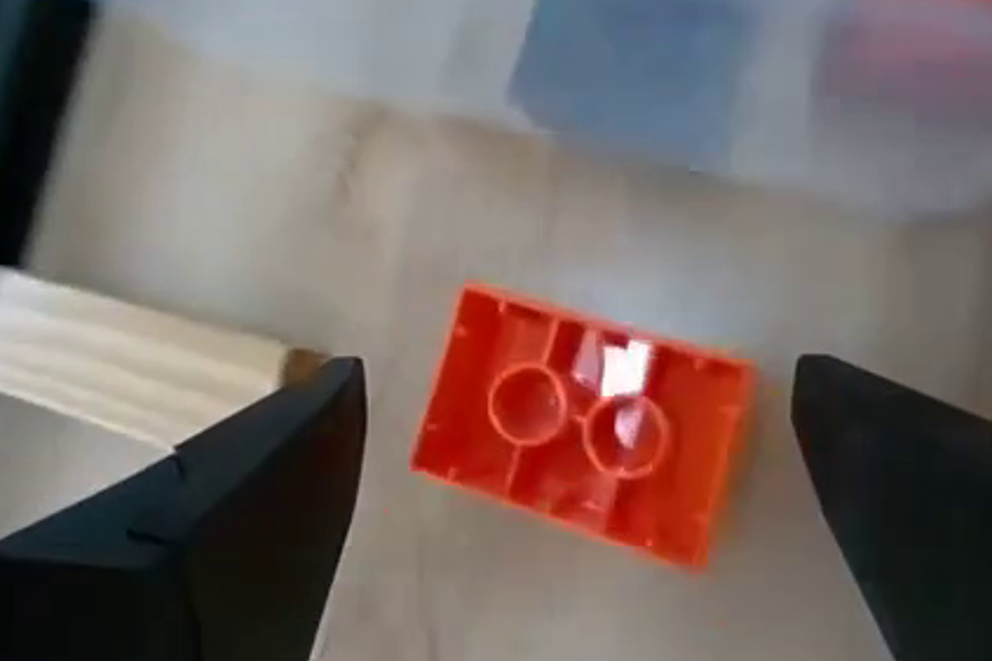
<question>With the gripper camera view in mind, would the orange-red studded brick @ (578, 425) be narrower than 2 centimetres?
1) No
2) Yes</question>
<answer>1) No</answer>
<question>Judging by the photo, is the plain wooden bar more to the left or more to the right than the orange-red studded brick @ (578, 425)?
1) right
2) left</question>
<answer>2) left</answer>
